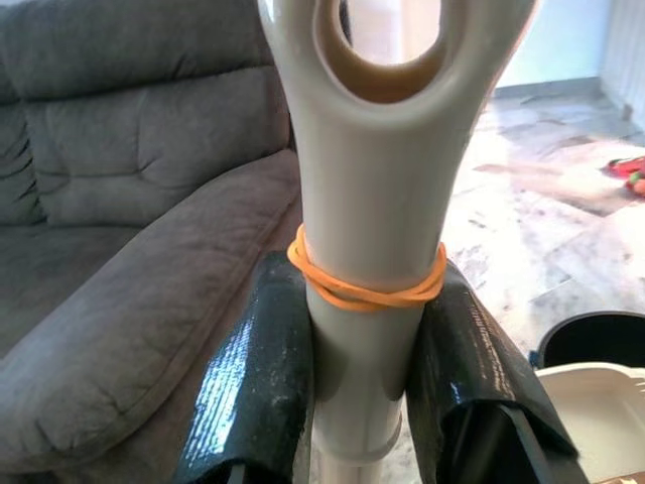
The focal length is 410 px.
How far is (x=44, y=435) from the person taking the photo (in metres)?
0.413

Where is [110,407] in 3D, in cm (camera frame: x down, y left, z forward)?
(17.6, 22.4, 42.8)

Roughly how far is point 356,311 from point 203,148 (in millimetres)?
884

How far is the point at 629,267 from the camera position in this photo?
117.6 cm

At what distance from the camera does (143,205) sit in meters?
0.953

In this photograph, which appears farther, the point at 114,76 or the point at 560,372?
the point at 114,76

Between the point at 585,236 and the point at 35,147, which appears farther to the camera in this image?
the point at 585,236

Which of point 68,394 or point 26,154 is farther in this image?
point 26,154

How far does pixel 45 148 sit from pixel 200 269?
0.762 meters

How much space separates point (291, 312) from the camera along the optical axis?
0.224 feet

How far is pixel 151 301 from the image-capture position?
51.7 cm

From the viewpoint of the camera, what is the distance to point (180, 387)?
0.497 metres

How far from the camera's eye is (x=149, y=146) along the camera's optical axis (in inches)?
36.17

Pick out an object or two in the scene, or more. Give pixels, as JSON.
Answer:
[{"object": "orange rubber band", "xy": [366, 295]}]

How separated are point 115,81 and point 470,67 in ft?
3.385

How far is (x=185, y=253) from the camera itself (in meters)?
0.595

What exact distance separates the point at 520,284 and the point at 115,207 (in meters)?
1.117

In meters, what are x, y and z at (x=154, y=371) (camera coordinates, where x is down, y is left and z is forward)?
(0.148, 0.191, 0.461)
